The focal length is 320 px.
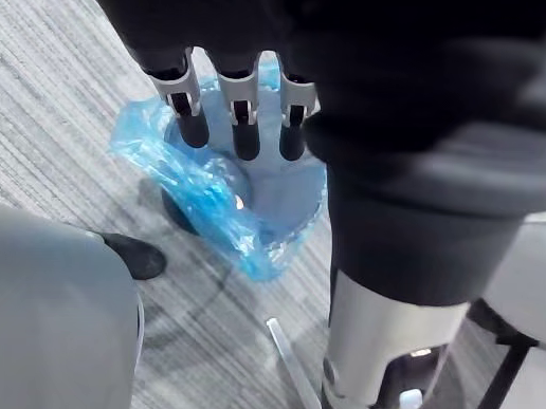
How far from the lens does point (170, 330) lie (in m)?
0.59

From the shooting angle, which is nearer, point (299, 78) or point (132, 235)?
point (299, 78)

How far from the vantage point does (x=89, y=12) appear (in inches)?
21.80

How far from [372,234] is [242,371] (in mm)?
650

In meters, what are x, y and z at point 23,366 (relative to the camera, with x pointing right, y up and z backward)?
(-0.112, -0.074, -0.156)

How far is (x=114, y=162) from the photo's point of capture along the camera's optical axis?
562 mm

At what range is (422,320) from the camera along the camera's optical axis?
7.3cm

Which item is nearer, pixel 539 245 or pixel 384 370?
pixel 384 370

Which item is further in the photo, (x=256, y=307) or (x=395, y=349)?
(x=256, y=307)

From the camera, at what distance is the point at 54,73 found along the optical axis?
1.757 ft

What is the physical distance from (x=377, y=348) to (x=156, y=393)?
61.3 cm

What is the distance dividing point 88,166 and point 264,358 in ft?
1.55

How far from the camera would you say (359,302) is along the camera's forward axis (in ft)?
0.26

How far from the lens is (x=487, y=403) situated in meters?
0.83

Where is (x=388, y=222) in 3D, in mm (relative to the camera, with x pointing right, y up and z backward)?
(23, -4, -63)

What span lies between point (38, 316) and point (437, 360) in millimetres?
184

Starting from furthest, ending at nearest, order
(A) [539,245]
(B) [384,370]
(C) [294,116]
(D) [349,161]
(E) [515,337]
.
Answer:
1. (E) [515,337]
2. (A) [539,245]
3. (C) [294,116]
4. (B) [384,370]
5. (D) [349,161]

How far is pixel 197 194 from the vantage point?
0.33 metres

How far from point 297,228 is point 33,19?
526mm

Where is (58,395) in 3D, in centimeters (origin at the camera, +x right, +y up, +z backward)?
(-10.6, -9.5, -16.9)

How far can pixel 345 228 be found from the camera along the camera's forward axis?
0.07 metres

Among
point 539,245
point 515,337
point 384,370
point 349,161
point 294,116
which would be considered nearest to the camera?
point 349,161

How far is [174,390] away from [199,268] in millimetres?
212
